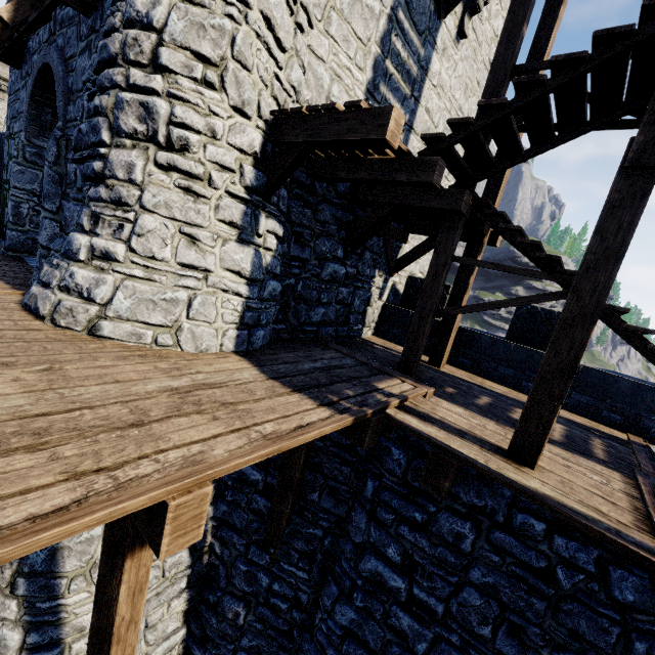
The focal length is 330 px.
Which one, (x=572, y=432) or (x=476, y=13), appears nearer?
(x=572, y=432)

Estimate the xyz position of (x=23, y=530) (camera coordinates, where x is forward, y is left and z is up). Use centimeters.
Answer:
(158, 146, -98)

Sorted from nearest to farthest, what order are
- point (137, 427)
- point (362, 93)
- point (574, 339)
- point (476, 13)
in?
point (137, 427) → point (574, 339) → point (362, 93) → point (476, 13)

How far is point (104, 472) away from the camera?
6.91ft

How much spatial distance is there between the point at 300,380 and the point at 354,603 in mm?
3083

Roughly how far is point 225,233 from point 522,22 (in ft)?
19.5

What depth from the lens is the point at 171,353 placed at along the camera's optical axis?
4.30 metres

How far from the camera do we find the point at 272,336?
6.18m

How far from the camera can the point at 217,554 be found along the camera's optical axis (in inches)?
218

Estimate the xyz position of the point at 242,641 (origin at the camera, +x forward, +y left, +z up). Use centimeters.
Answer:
(520, 136, -498)

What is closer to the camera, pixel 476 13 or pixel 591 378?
pixel 591 378

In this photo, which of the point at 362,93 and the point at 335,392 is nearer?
the point at 335,392

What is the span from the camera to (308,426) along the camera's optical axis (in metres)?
3.36

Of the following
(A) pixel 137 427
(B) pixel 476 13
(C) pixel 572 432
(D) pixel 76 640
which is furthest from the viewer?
(B) pixel 476 13

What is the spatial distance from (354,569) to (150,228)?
532cm

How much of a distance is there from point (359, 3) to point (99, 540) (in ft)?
30.1

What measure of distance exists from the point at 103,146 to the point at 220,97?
1627 millimetres

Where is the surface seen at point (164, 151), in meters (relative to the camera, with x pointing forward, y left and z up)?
(4.05, 2.02, 2.17)

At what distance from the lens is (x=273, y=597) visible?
5.18 meters

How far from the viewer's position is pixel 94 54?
4508 millimetres

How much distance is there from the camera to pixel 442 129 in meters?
9.32

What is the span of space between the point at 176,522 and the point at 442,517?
128 inches

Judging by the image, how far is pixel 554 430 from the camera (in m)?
5.50
